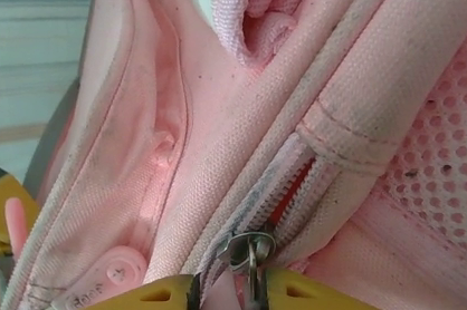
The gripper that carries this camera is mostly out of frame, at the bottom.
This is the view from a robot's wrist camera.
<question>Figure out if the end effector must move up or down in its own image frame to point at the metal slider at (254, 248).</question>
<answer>up</answer>
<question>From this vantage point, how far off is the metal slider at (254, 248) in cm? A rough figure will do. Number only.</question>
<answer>9</answer>
